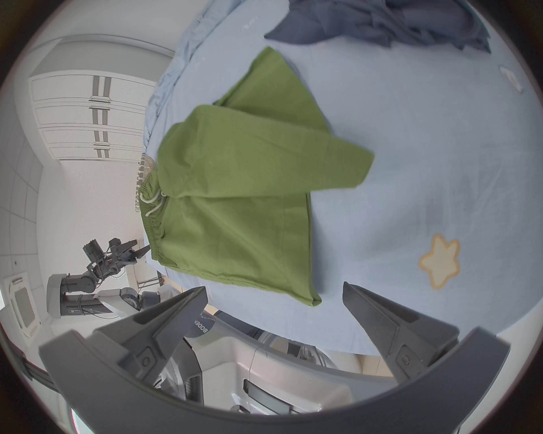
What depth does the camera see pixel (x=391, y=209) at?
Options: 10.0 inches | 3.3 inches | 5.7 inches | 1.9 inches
3.3 inches
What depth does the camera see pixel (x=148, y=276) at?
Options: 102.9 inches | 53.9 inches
102.9 inches
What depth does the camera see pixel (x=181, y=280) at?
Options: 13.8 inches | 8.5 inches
13.8 inches
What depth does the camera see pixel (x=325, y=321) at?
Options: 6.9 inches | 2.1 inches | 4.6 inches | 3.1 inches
4.6 inches
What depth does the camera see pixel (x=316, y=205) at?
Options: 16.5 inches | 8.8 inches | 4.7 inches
4.7 inches
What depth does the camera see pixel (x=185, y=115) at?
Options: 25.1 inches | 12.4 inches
12.4 inches
